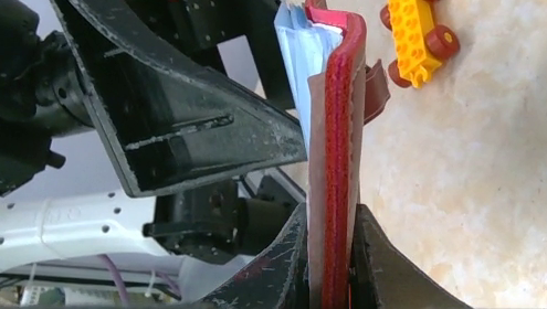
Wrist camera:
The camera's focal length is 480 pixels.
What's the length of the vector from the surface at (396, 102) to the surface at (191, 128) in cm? 27.3
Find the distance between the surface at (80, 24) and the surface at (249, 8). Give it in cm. 7.0
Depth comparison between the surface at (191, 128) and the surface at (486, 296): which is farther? surface at (486, 296)
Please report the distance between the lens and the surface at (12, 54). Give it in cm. 27.2
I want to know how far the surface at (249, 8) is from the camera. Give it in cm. 22.2
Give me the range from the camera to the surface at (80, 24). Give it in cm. 19.9
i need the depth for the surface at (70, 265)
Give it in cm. 77.7
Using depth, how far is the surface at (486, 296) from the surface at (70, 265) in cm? 65.3
